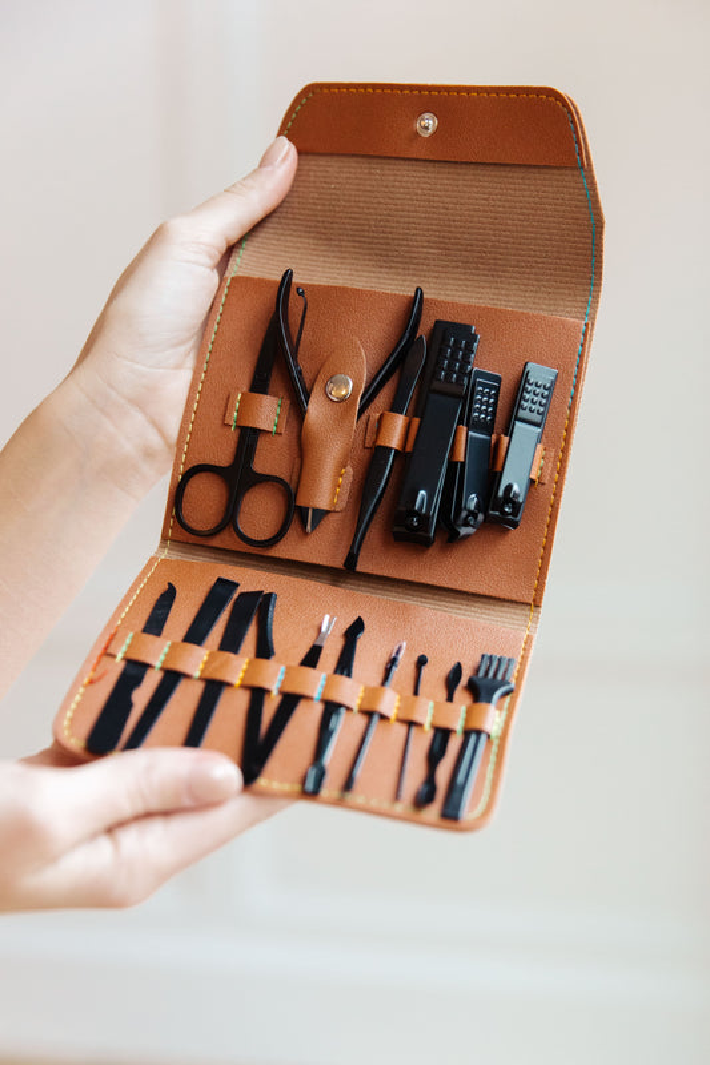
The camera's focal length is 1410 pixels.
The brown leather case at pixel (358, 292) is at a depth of 53.5 cm.
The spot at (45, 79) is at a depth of 68.7 cm.
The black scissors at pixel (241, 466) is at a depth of 52.7 cm.
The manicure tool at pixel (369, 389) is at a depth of 52.3 cm.
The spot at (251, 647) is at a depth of 49.5 cm.
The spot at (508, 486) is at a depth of 50.2 cm.
